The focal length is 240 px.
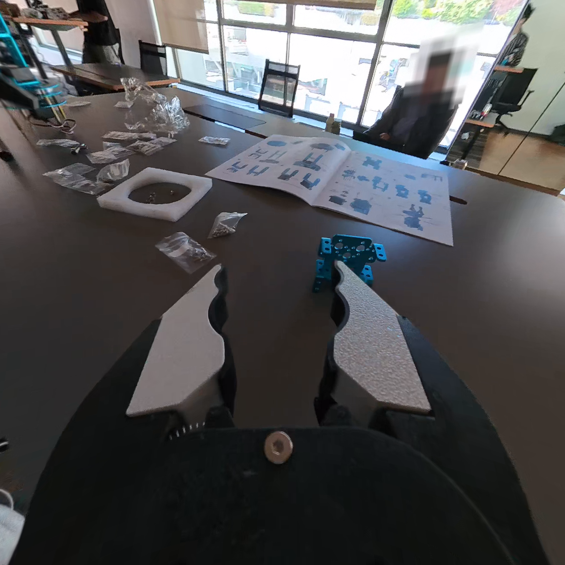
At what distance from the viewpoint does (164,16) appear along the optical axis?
12.284ft

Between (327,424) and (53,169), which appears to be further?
(53,169)

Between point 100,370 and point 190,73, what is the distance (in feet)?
19.033

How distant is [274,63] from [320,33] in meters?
1.117

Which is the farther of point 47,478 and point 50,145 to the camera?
point 50,145

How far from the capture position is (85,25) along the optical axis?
9.307 ft

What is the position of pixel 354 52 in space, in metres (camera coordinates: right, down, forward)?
(0.858, -2.743, 2.828)

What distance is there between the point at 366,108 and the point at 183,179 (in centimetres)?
361.7

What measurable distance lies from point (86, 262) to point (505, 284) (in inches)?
19.02

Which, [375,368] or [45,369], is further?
[45,369]

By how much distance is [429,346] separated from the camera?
0.079 metres

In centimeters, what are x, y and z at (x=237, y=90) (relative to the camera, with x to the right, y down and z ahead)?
(-76.3, -322.3, 397.9)

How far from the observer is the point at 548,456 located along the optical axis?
0.166 meters

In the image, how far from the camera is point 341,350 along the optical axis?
0.077 meters

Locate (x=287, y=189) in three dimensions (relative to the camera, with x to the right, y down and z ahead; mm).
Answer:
(7, -151, 385)

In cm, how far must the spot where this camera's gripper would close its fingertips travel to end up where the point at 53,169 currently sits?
48.7

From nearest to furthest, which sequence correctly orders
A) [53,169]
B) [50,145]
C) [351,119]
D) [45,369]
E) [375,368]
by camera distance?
[375,368], [45,369], [53,169], [50,145], [351,119]

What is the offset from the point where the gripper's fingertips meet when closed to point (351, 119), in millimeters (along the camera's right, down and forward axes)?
(948, -2222, 3099)

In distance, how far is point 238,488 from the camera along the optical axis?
0.044 m

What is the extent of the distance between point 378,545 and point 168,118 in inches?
30.26

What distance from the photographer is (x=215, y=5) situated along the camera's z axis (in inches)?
132.35

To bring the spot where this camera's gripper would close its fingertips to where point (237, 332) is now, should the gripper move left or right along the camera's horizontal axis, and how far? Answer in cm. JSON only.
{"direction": "left", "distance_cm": 4.0}

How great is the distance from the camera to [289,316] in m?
0.231

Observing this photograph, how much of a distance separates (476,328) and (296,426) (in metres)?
0.204

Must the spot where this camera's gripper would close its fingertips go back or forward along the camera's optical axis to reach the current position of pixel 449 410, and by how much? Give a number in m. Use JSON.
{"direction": "back", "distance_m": 0.093}

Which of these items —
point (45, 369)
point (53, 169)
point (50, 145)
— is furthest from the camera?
point (50, 145)

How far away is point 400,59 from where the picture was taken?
2631mm
